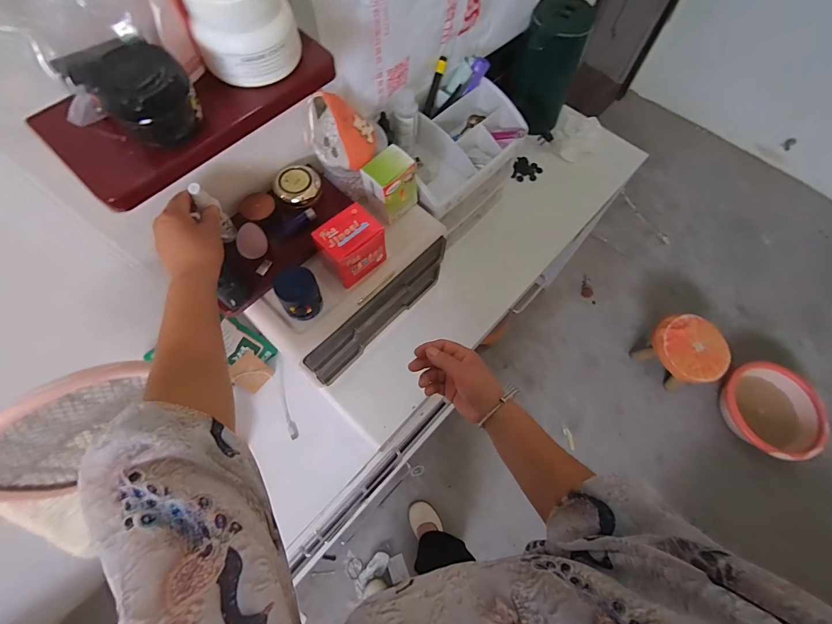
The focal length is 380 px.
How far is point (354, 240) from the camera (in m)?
0.529
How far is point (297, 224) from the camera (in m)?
0.571
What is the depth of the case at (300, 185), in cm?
58.4
